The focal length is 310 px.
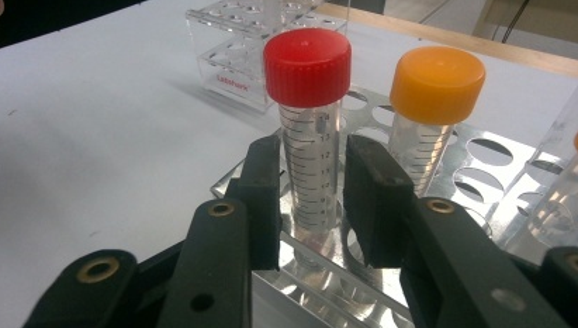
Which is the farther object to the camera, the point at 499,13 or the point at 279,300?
the point at 499,13

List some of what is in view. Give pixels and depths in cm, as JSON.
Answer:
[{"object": "red-capped tube", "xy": [307, 123], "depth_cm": 7.1}, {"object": "orange-capped tube", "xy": [436, 86], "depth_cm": 7.0}]

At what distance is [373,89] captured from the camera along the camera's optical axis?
30.2 cm

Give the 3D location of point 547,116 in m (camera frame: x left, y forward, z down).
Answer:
(-0.231, 0.269, -0.043)

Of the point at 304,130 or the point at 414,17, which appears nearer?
the point at 304,130

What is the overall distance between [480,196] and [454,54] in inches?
2.56

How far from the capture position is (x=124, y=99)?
0.966ft

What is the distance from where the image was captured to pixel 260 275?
0.524ft

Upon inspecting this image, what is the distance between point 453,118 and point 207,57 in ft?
0.814

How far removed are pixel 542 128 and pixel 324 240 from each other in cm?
26.6

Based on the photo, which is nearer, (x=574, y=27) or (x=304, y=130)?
(x=304, y=130)

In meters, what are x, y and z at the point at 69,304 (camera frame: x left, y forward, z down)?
(0.035, 0.049, 0.023)

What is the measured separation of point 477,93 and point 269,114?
21.4 centimetres

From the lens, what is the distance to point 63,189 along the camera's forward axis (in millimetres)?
217

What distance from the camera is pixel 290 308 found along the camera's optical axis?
16.0 centimetres

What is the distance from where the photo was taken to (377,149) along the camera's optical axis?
0.085m

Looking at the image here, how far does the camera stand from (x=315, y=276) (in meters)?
0.121

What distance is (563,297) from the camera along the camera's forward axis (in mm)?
56
